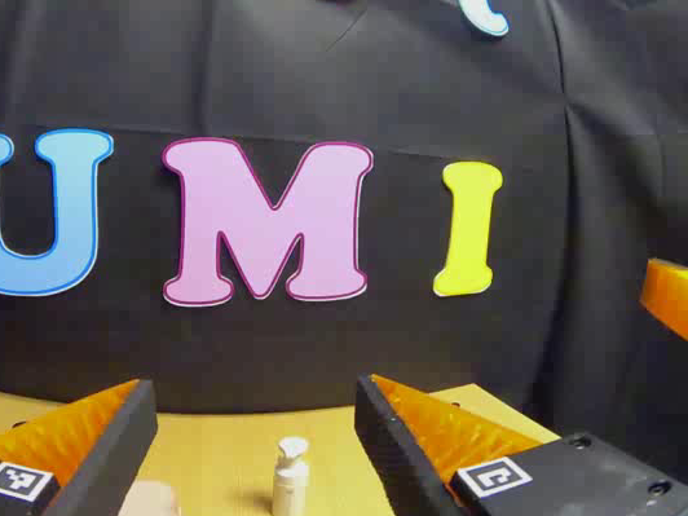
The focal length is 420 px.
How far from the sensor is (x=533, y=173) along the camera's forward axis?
90.5 cm

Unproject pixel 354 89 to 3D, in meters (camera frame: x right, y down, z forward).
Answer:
(0.032, -0.357, 0.728)

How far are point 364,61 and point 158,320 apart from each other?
68.4 cm

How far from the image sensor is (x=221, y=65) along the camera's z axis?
25.34 inches

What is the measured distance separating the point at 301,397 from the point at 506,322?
0.51 meters

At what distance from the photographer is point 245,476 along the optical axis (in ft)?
2.01

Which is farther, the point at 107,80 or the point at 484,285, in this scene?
the point at 484,285

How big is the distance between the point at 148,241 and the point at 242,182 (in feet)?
0.66

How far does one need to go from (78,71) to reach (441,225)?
0.78m

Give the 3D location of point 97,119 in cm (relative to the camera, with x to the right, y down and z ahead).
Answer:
(-42.0, -26.4, 58.2)

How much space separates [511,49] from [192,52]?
2.494ft

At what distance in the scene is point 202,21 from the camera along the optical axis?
1.987ft

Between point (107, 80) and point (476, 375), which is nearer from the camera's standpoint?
point (107, 80)

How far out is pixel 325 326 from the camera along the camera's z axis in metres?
0.79

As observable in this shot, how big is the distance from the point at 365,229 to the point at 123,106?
510mm

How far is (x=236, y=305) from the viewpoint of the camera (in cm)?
72.5

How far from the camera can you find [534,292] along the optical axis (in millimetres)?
952

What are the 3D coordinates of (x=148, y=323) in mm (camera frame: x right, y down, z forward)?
(-345, 147, 684)

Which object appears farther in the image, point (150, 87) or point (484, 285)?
point (484, 285)

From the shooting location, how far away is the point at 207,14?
2.002 feet

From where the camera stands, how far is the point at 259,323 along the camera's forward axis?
2.444ft
